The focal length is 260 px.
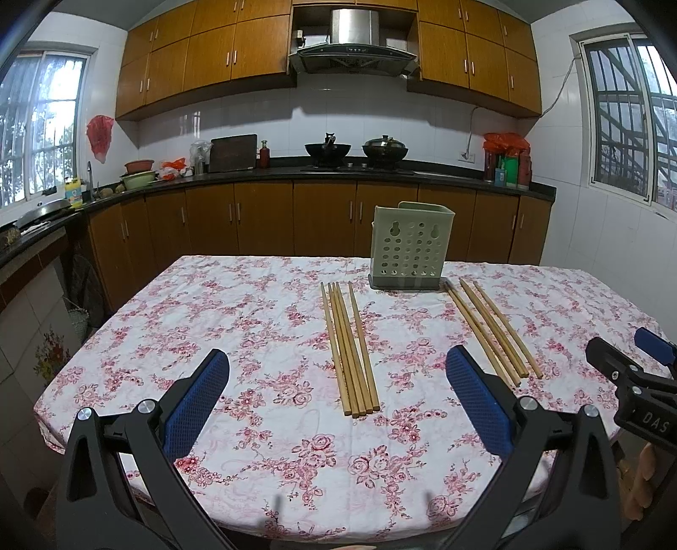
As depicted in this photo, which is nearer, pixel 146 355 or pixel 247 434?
pixel 247 434

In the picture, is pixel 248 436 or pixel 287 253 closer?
pixel 248 436

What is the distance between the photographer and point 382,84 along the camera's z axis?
1674 mm

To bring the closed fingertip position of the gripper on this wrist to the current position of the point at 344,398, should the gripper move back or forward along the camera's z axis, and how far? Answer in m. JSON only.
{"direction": "forward", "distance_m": 0.105}

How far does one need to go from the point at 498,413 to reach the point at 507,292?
0.488 meters

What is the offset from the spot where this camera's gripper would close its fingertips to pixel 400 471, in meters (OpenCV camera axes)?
(0.051, 0.124, 0.033)

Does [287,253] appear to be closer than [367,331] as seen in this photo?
No

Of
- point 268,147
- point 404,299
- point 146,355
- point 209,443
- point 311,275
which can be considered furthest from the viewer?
point 268,147

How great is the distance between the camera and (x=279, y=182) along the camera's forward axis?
1.475 m

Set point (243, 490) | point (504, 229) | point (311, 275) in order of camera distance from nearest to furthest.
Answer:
point (243, 490) → point (311, 275) → point (504, 229)

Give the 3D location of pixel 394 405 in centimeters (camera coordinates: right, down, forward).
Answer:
(5.5, 12.8, 23.0)

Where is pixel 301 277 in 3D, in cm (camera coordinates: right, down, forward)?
(-6.7, 0.5, 48.6)

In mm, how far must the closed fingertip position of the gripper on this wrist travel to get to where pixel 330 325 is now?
220

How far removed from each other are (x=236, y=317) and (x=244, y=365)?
0.332 feet

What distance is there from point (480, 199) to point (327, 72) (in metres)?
1.518

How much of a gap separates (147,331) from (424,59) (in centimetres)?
206.0

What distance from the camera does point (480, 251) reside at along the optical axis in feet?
5.433

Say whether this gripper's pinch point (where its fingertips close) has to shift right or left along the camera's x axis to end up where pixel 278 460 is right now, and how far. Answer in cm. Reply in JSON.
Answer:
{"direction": "left", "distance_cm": 4.9}

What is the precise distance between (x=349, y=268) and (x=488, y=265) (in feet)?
1.165

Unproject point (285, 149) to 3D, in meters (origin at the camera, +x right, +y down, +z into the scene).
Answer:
(-0.420, -1.000, 1.899)

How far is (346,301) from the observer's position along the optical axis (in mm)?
415

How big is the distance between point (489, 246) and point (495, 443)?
1.900m

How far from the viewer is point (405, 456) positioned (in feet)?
0.579

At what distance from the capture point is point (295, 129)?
183.5 cm

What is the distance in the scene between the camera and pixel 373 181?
4.858 ft

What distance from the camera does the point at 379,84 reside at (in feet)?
5.492

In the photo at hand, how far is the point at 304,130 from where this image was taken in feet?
6.037
